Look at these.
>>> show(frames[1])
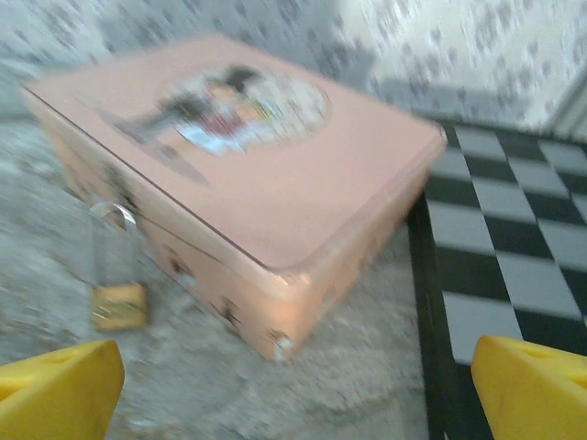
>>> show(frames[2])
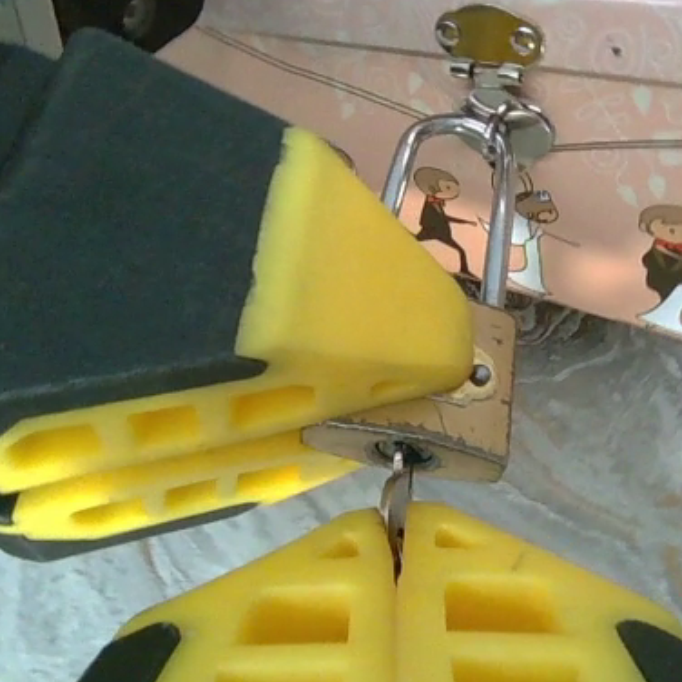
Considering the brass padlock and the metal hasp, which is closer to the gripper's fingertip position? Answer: The brass padlock.
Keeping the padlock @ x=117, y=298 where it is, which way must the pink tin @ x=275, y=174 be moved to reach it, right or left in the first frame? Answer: Left.
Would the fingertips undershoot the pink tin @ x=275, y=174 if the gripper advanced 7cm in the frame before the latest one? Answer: Yes.
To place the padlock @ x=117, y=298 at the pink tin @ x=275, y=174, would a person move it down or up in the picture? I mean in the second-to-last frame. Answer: Up.
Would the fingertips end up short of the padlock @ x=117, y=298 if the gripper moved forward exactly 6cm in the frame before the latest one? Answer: Yes.
